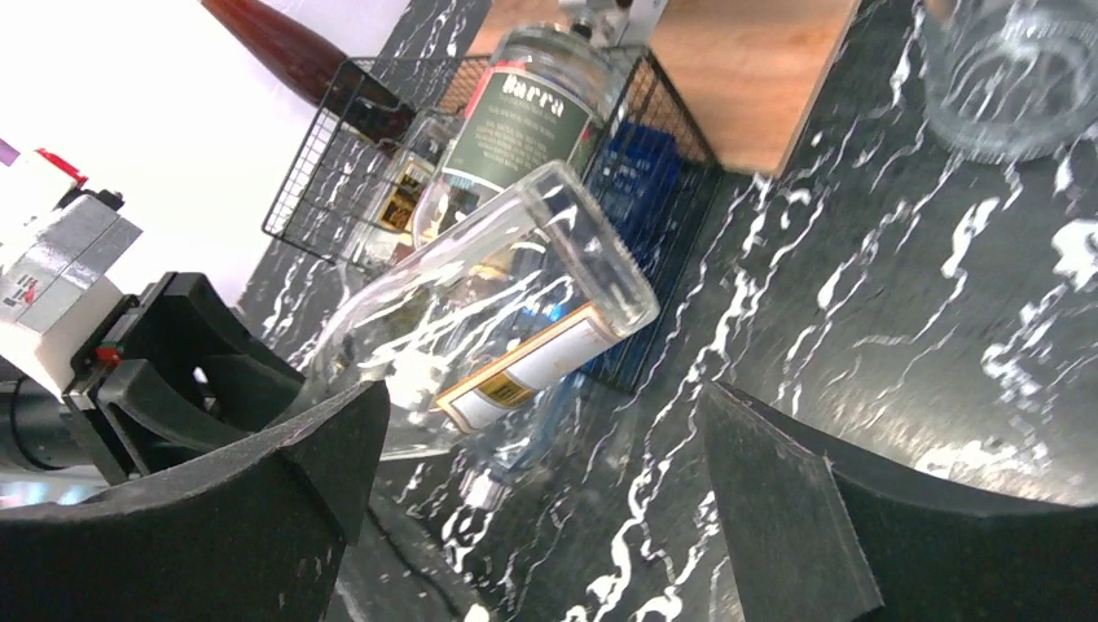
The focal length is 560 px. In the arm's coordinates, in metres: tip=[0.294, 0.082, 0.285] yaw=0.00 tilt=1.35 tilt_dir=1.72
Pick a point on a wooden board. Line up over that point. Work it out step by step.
Wooden board: pixel (745, 51)
Spot straight below the gripper: (773, 493)
Error right in the image ≈ 0.043 m (as if seen from straight overhead; perspective puts the point's pixel left of the landing spot)
Error up in the image ≈ 0.348 m
Image right, in the arm's axes = (cos(yaw), sin(yaw)) = (cos(0.00), sin(0.00)) = (1.000, 0.000)
Image up, in the arm's axes = (-sin(yaw), cos(yaw)) = (0.000, 1.000)
Move = error right · image right + error up · image up = 0.043 · (1.000, 0.000) + 0.348 · (0.000, 1.000) = (0.043, 0.348) m
New position = tip + move = (0.294, 0.082) + (0.043, 0.348) = (0.337, 0.430) m
Distance to move = √(0.043² + 0.348²) = 0.351 m
Already lined up (within 0.02 m)? 0.351 ≥ 0.02, so no
